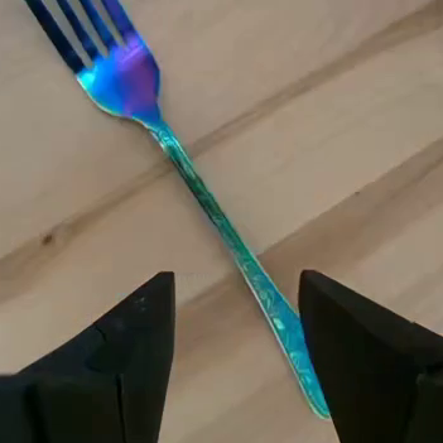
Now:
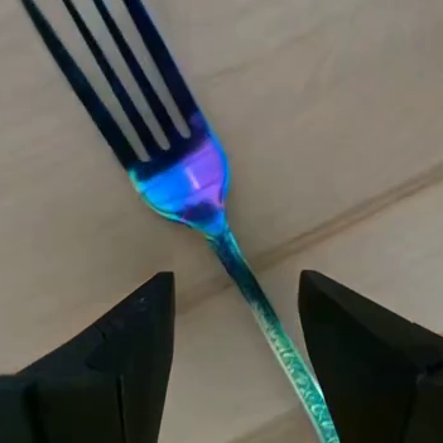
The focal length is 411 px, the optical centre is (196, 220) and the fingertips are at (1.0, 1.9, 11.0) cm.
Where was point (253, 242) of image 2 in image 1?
[187, 134]
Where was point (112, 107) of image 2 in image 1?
[63, 25]
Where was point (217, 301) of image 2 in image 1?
[159, 185]
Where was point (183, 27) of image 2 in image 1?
out of view
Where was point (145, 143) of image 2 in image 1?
[91, 54]
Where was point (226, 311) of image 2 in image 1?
[167, 194]
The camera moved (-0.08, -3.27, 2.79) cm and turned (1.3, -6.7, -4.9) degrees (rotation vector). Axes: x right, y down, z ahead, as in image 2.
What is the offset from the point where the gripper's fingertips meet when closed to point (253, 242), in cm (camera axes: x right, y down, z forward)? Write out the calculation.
Match in image 1: (187, 134)
Lens distortion: small
Corrected for the turn = (187, 134) rotated by (-1.3, 6.7, 4.9) degrees = (242, 145)
Parallax in y = 145 - 242 = -97 px
Pixels from centre = 145 - 220 = -75 px
Depth = (focal length · move down - pixels from centre · move ahead) / parallax = (411 · (-3.27) - (-75) · 2.79) / (-97) = (-1343.97 - (-209.25)) / (-97) = -1134.72 / (-97) = 11.7 cm
Right of the camera = (x - centre x) · depth / focal length = (253 - 196) · 11.7 / 411 = 1.6 cm
Down from the camera = (y - centre y) · depth / focal length = (242 - 220) · 11.7 / 411 = 0.6 cm
From the fingertips = (right, down, depth) - fingertips = (1.6, 0.6, 11.7) - (1.0, 1.9, 11.0) = (0.6, -1.3, 0.7) cm
If I closed now, would that point be between the fingertips? maybe
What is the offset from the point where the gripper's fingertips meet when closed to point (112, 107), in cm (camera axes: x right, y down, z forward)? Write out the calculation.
Match in image 1: (63, 25)
Lens distortion: small
Corrected for the turn = (63, 25) rotated by (-1.3, 6.7, 4.9) degrees = (131, 33)
Parallax in y = 33 - 107 = -74 px
Pixels from centre = 33 - 220 = -187 px
Depth = (focal length · move down - pixels from centre · move ahead) / parallax = (411 · (-3.27) - (-187) · 2.79) / (-74) = (-1343.97 - (-521.73)) / (-74) = -822.24 / (-74) = 11.1 cm
Right of the camera = (x - centre x) · depth / focal length = (112 - 196) · 11.1 / 411 = -2.3 cm
Down from the camera = (y - centre y) · depth / focal length = (107 - 220) · 11.1 / 411 = -3.1 cm
From the fingertips = (right, down, depth) - fingertips = (-2.3, -3.1, 11.1) - (1.0, 1.9, 11.0) = (-3.3, -5.0, 0.1) cm
If I closed now, would that point be between the fingertips? no
